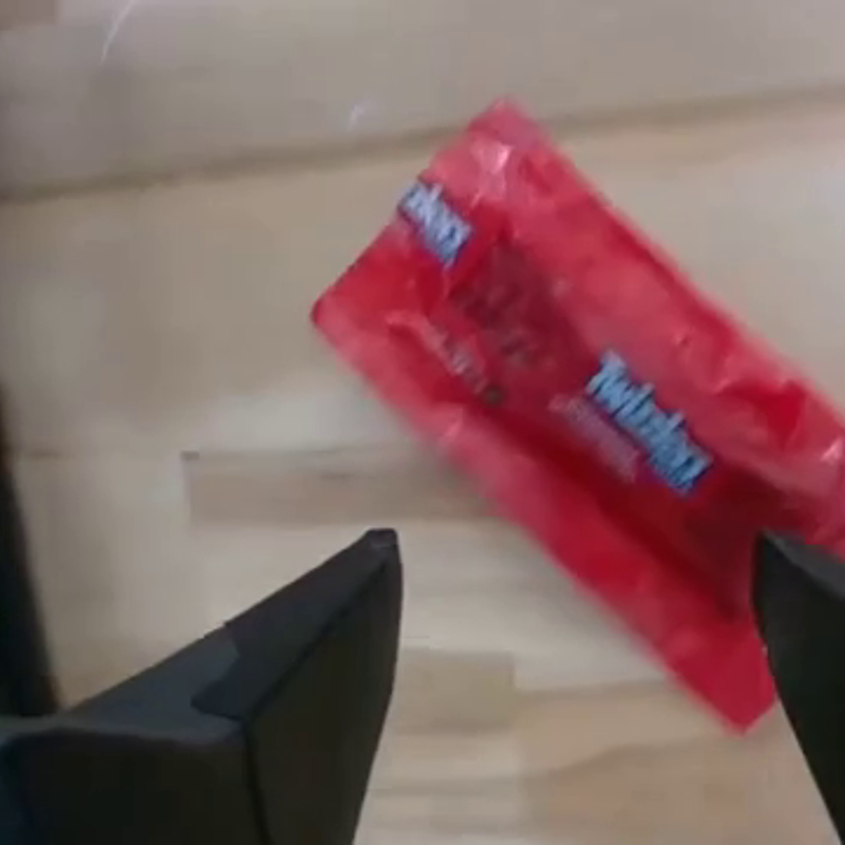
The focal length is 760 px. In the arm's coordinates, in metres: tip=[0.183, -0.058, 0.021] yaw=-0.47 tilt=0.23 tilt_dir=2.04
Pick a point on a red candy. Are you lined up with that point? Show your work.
Red candy: at (634, 418)
Where the gripper would land: (596, 504)
Gap right in the image ≈ 0.007 m
Gap up in the image ≈ 0.016 m
Image right, in the arm's axes = (cos(yaw), sin(yaw)) = (cos(-0.47), sin(-0.47)) = (0.892, -0.453)
Image up, in the arm's axes = (-sin(yaw), cos(yaw)) = (0.453, 0.892)
Move = gap right × image right + gap up × image up = 0.007 × (0.892, -0.453) + 0.016 × (0.453, 0.892) = (0.013, 0.011) m
Goal = tip + move = (0.183, -0.058) + (0.013, 0.011) = (0.196, -0.047) m
Distance to move = √(0.013² + 0.011²) = 0.017 m
Lined up (within 0.02 m)? 0.017 < 0.02, so yes
